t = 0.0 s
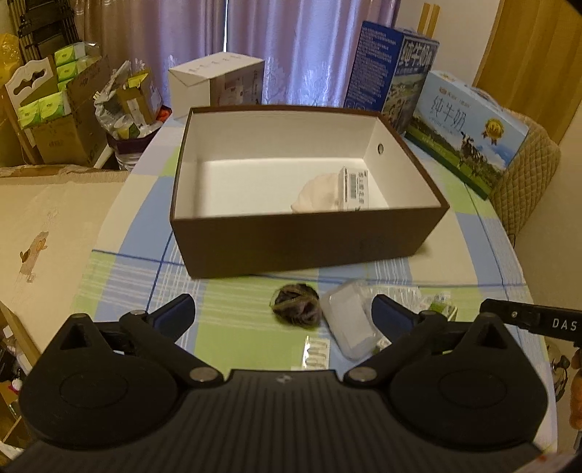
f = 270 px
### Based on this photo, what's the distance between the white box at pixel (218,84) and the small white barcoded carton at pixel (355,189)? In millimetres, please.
Just about 335 mm.

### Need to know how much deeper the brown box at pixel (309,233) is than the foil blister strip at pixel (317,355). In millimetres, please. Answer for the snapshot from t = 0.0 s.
The brown box at pixel (309,233) sits 44 mm further back.

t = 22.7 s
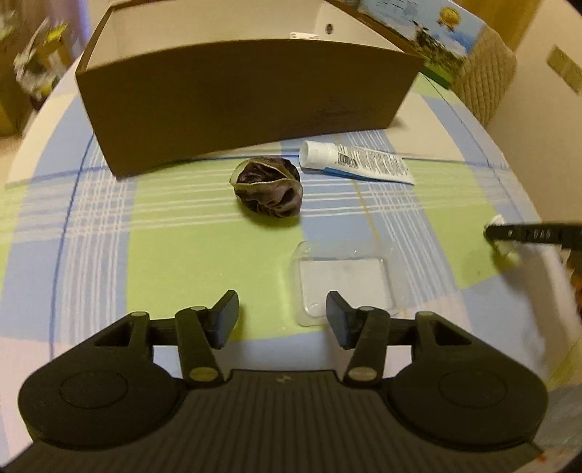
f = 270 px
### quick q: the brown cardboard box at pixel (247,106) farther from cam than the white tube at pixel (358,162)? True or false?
False

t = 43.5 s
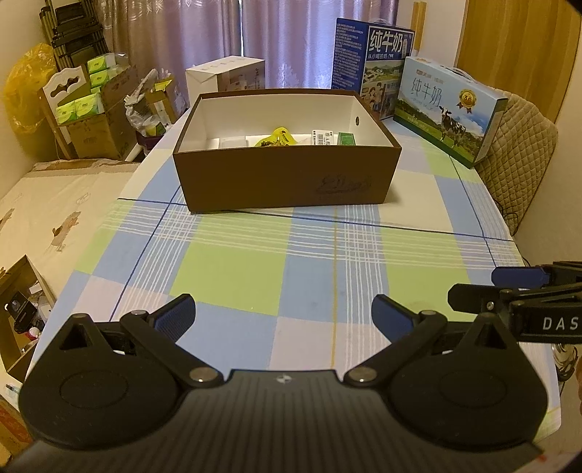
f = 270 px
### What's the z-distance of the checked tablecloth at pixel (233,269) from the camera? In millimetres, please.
Roughly 365 mm.

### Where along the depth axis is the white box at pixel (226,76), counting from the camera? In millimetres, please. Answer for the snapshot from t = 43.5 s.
Roughly 580 mm from the viewpoint.

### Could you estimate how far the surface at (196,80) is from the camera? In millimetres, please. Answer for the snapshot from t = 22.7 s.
Estimated at 174 mm.

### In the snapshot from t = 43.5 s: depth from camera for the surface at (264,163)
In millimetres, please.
The camera is 374 mm from the surface at (264,163).

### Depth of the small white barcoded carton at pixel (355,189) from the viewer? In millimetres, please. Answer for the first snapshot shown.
Roughly 379 mm from the viewpoint.

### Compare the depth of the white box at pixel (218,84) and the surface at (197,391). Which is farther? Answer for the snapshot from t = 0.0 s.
The white box at pixel (218,84) is further away.

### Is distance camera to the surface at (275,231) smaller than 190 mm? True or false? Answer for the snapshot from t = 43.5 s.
False

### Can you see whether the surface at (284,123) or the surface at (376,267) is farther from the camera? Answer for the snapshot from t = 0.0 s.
The surface at (284,123) is more distant.

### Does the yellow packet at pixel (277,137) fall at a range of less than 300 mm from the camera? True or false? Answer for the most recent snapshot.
False

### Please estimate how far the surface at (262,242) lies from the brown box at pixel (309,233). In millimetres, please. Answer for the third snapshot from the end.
About 53 mm, straight-line.

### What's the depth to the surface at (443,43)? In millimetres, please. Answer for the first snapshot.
Approximately 625 mm.

